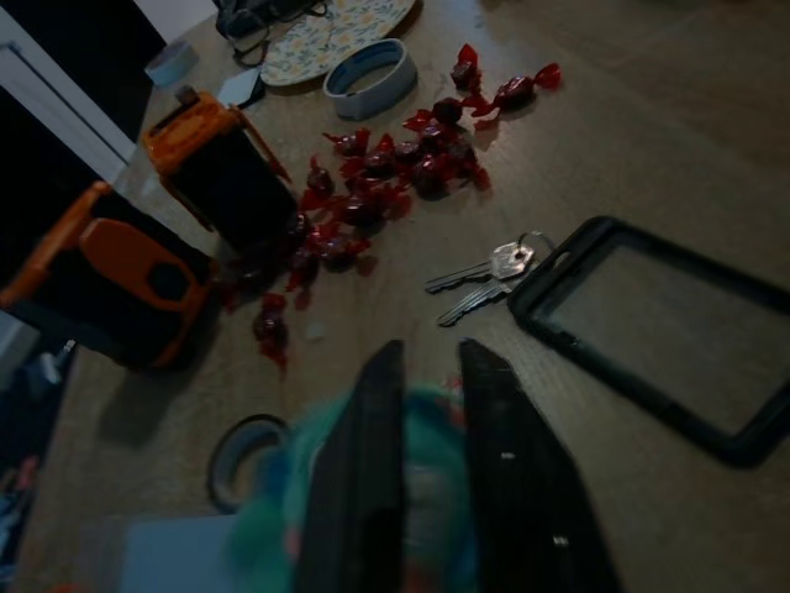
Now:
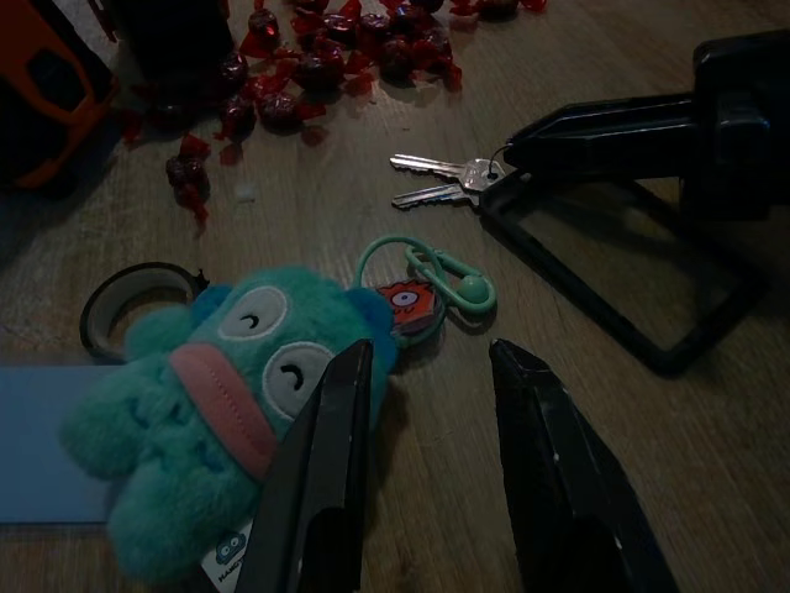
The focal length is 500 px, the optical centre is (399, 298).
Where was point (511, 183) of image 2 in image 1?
[543, 272]
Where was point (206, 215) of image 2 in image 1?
[287, 360]
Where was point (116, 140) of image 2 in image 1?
[218, 309]
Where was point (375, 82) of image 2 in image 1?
[414, 201]
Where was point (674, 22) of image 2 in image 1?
[701, 50]
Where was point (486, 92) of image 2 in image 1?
[514, 182]
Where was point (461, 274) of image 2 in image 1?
hidden
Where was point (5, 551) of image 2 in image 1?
out of view
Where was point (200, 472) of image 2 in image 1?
out of view
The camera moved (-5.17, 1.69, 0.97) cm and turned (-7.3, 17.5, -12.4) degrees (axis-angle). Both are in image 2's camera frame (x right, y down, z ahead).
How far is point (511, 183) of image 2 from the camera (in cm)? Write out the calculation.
Match in image 1: (543, 272)
Lens distortion: small
Without the rotation = (543, 272) rotated by (7.3, -17.5, 12.4) degrees = (397, 224)
Disparity in x = 397 − 511 = -114 px
Pixels from centre = 397 − 399 = -2 px
Depth = (focal length × move right − pixels from centre × move ahead) ÷ disparity = (500 × (-5.17) − (-2) × 0.97) ÷ (-114) = (-2585 − (-1.94)) ÷ (-114) = -2583.06 ÷ (-114) = 22.7 cm
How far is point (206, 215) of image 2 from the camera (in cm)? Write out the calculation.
Match in image 1: (287, 360)
Lens distortion: small
Without the rotation = (287, 360) rotated by (7.3, -17.5, 12.4) degrees = (106, 253)
Disparity in x = 106 − 206 = -100 px
Pixels from centre = 106 − 399 = -293 px
Depth = (focal length × move right − pixels from centre × move ahead) ÷ disparity = (500 × (-5.17) − (-293) × 0.97) ÷ (-100) = (-2585 − (-284.21)) ÷ (-100) = -2300.79 ÷ (-100) = 23.0 cm
